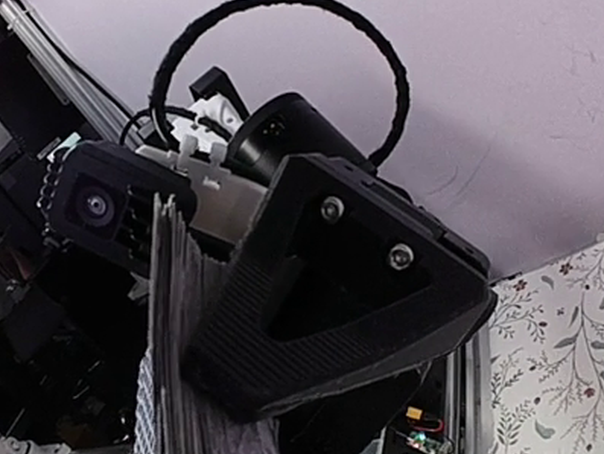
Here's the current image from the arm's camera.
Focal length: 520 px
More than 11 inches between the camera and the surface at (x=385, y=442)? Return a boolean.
True
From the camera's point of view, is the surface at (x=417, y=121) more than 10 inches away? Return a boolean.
True
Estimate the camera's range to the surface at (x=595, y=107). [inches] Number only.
22.1
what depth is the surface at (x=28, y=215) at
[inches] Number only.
144.4
